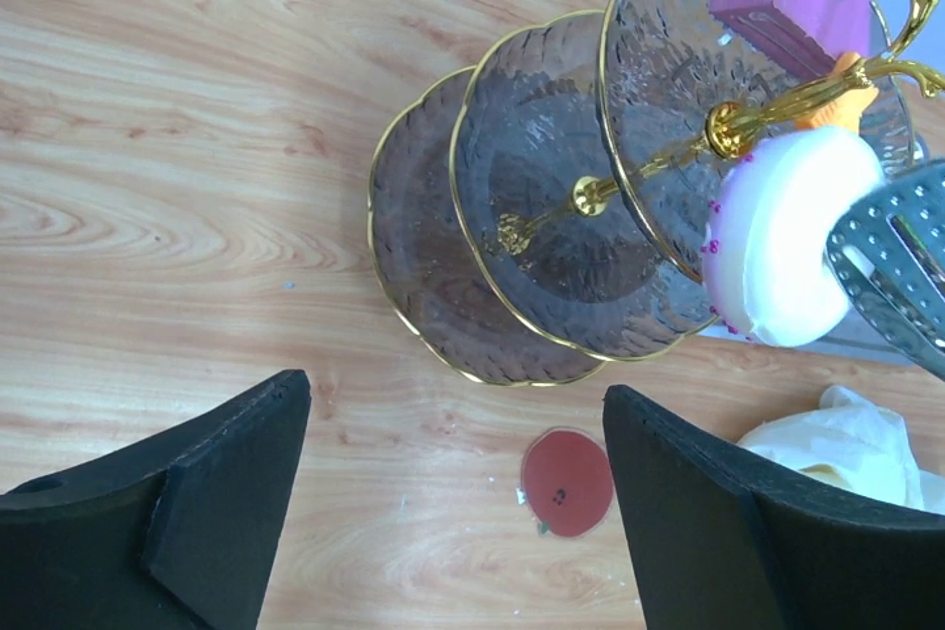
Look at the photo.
Suppose the gripper grabbed at its current spot and missed the white donut located at column 809, row 171; from the camera's view, was the white donut located at column 809, row 171 to the left or right of the miss? -> Right.
Which half of a non-mirrored copy of this photo contains the pink cake located at column 801, row 32, left or right? -> Right.
Would the pink cake located at column 801, row 32 survive a crop that discards everything to the left of the gripper? -> Yes.
